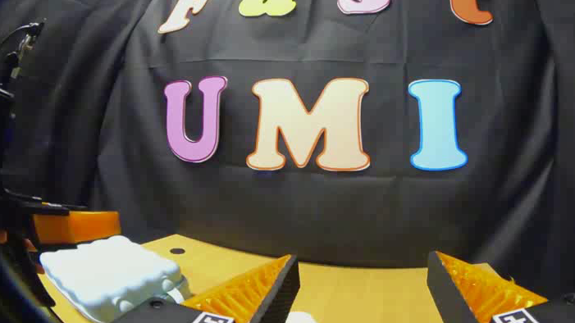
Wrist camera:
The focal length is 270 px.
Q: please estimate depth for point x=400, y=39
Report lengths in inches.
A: Point x=400, y=39 sits about 28.9 inches away.
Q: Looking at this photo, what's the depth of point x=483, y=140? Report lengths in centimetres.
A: About 61.7 centimetres.
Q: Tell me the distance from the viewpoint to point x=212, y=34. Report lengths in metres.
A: I'd estimate 0.928 metres.
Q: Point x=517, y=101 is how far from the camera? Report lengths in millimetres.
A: Roughly 578 millimetres from the viewpoint.
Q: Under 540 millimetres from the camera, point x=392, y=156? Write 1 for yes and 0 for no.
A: 0
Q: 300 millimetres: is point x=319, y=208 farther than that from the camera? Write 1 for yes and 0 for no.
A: 1
